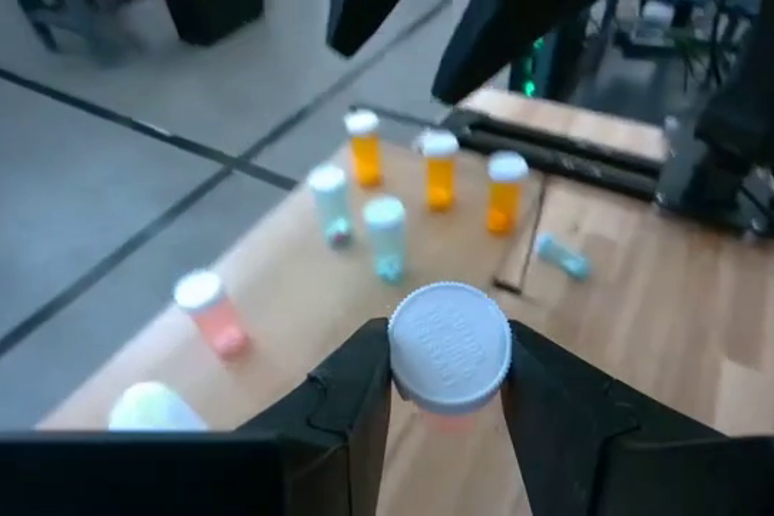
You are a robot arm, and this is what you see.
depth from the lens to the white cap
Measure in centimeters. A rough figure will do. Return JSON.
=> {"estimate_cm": 9}
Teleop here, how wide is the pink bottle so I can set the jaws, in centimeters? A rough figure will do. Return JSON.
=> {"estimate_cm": 2}
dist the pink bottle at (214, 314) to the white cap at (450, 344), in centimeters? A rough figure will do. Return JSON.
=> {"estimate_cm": 22}
